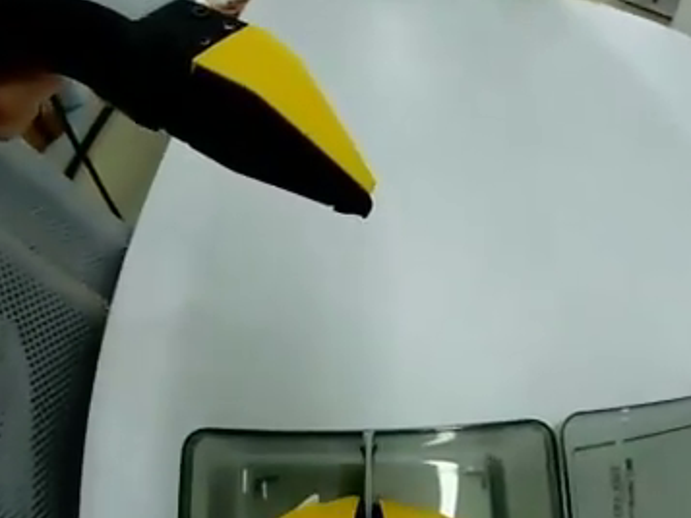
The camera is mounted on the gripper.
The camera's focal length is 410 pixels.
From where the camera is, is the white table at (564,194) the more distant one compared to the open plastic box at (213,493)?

Yes

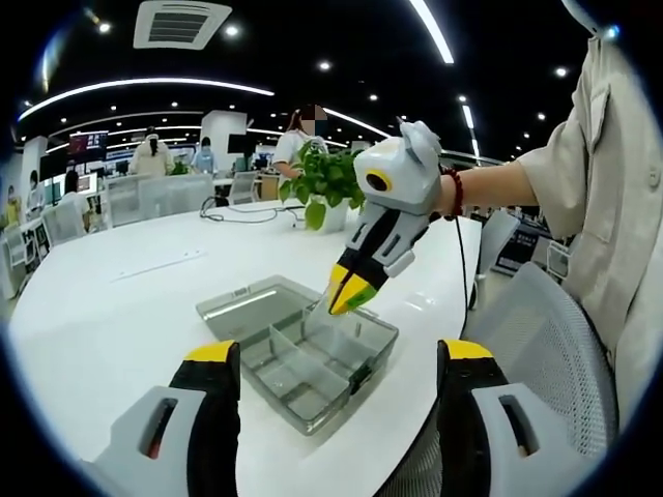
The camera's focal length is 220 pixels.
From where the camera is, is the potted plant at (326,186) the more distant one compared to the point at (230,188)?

No

